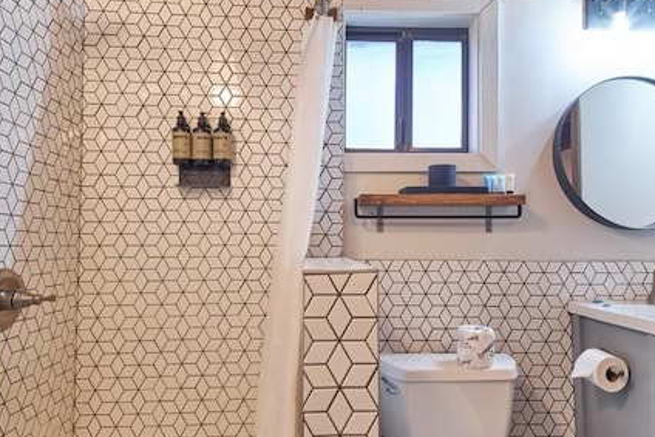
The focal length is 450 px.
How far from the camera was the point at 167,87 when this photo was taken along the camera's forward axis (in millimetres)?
1878

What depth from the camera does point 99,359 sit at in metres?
1.77

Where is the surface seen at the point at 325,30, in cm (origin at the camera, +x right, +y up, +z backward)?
(-1, 62, -155)

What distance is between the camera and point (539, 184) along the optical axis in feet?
6.37

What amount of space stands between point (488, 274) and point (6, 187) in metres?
1.75

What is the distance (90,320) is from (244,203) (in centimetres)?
76

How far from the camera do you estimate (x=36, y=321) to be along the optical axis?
1.50 m

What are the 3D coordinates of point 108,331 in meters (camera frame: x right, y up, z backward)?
(-0.86, -0.45, -1.78)

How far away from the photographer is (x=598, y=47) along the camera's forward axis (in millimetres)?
2005

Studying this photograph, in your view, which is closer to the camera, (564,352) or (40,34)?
(40,34)

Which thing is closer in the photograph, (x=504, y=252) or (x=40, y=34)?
(x=40, y=34)

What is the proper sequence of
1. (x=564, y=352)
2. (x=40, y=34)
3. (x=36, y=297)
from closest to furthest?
(x=36, y=297) → (x=40, y=34) → (x=564, y=352)

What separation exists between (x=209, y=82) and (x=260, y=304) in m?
0.92

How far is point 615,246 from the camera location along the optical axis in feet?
6.28

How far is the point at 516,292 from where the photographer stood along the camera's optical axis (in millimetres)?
1882

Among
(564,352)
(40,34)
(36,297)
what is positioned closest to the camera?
(36,297)

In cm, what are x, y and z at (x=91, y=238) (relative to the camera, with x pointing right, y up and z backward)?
(-93, -8, -181)

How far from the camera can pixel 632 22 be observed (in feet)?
6.56

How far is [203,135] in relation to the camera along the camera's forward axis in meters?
1.79

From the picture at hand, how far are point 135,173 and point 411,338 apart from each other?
51.4 inches

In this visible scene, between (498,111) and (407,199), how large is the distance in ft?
1.91

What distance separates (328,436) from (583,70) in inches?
72.6
